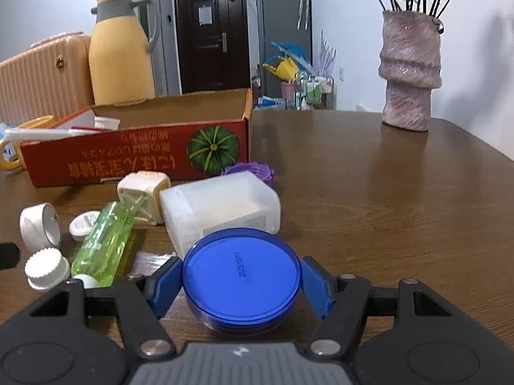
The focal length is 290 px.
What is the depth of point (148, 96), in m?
0.576
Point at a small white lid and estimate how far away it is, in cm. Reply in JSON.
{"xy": [80, 227], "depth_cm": 24.5}
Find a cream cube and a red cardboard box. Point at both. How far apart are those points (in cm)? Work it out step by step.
Cream cube: at (140, 188), depth ≈ 24.5 cm
Red cardboard box: at (190, 136), depth ≈ 31.0 cm
Gap across the image ≈ 6.7 cm
Depth gap = 31.0 - 24.5 = 6.5 cm
Distance = sqrt(gap across the image^2 + depth gap^2) = sqrt(6.7^2 + 6.5^2) = 9.3 cm
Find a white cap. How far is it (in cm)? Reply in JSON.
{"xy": [47, 267], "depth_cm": 18.6}
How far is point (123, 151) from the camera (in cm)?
32.1
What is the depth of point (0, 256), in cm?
14.2
